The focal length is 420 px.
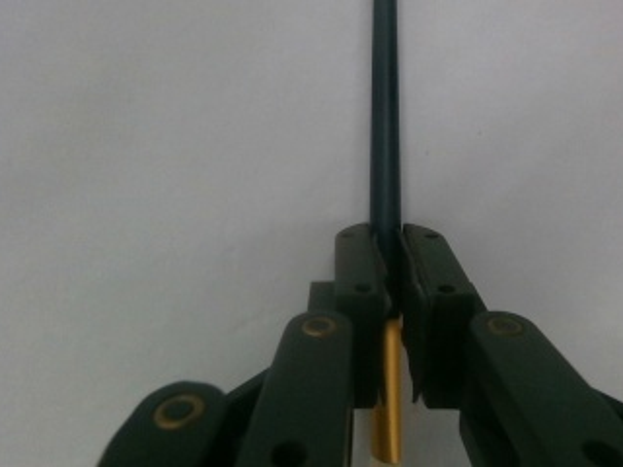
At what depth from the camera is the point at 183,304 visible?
0.370 feet

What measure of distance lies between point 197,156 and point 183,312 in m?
0.041

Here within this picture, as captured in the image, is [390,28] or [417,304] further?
[390,28]

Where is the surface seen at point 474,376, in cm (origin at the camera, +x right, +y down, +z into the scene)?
(2.7, 2.3, 6.7)

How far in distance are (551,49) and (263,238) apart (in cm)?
9.3

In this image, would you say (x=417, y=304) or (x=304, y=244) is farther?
(x=304, y=244)

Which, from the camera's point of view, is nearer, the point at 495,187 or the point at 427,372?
the point at 427,372

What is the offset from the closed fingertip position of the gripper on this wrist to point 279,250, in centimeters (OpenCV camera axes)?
(-2.7, -0.3, 0.0)

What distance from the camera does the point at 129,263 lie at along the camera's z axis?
0.113 metres

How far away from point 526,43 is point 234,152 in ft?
0.276

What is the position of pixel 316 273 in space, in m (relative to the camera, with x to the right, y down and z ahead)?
(0.002, 0.010, 0.112)

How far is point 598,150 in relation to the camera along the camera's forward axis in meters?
0.109

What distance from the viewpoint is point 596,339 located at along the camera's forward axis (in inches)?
4.30

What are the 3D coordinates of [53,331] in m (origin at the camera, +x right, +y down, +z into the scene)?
(-0.066, 0.025, 0.114)

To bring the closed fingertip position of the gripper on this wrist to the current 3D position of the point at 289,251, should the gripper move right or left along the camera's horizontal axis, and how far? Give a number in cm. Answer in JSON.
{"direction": "left", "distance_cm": 2.4}

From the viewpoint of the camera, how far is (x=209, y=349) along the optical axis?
0.112 m

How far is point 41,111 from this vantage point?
0.374ft

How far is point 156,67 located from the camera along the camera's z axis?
0.113 metres

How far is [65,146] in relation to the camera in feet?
0.374

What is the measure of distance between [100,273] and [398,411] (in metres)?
0.082

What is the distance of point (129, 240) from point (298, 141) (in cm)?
5.1

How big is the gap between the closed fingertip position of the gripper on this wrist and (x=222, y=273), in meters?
0.042

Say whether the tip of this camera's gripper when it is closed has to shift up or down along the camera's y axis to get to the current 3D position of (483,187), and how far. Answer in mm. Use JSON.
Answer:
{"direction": "up", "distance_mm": 20}

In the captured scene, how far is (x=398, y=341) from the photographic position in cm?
9.0
